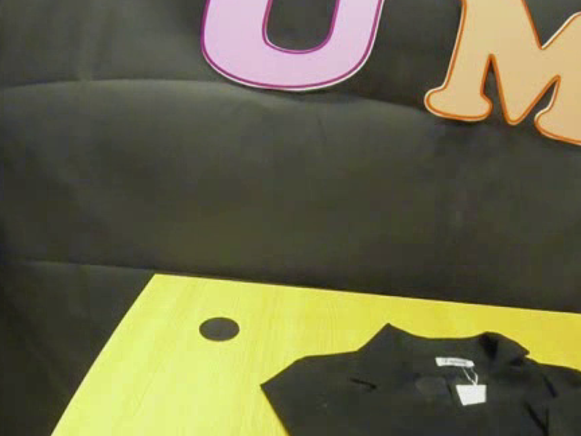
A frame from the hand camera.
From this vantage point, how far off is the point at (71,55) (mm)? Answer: Estimated at 612 mm.
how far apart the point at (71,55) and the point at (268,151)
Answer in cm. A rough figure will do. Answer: About 40 cm, straight-line.
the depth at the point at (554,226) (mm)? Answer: The point at (554,226) sits about 655 mm away.
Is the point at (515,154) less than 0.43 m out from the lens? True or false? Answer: false
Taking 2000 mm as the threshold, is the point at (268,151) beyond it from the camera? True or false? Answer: false
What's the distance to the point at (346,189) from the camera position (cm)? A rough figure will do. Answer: Looks like 67 cm.
